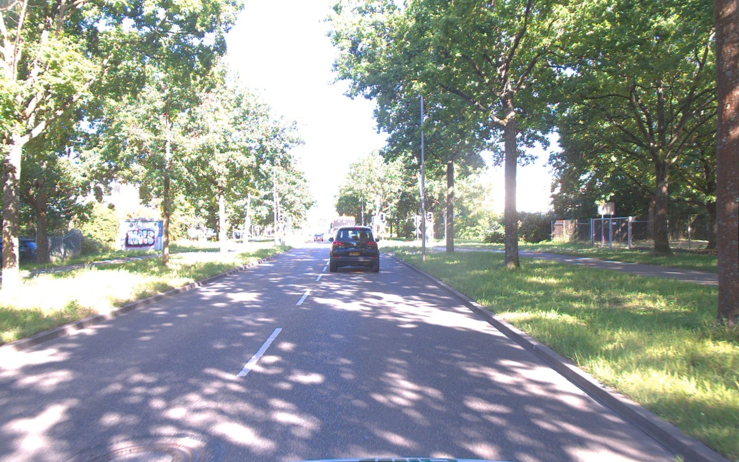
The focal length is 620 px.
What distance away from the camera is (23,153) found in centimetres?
1361

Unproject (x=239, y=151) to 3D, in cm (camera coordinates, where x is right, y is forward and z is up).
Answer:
(-750, 3430, 399)

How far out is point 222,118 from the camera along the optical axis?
32.9m

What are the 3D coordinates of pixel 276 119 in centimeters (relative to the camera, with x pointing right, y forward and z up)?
(-552, 3445, 568)

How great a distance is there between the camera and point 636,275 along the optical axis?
16.3 meters

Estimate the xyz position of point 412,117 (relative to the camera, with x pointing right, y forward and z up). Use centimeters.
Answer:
(188, 3164, 533)

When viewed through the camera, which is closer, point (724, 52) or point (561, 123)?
point (724, 52)

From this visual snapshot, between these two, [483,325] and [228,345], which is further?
[483,325]

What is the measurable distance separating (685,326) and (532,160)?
24924mm

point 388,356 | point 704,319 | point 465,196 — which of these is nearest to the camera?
point 388,356

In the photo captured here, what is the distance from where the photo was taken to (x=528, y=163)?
32858 mm

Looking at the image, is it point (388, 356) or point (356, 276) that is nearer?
point (388, 356)

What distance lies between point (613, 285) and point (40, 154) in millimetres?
14708

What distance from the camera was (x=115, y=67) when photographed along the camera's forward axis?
14744mm

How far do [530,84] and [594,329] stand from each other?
13.8 meters

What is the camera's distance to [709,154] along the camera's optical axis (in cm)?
2645

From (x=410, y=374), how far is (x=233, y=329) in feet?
13.4

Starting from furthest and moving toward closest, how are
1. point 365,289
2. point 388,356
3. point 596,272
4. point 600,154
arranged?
point 600,154, point 596,272, point 365,289, point 388,356

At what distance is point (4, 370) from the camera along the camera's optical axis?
737 centimetres

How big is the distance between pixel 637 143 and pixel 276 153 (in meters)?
19.5

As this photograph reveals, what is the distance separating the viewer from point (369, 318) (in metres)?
10.8

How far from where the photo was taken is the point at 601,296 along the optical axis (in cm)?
1302

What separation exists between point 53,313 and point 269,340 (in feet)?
16.0
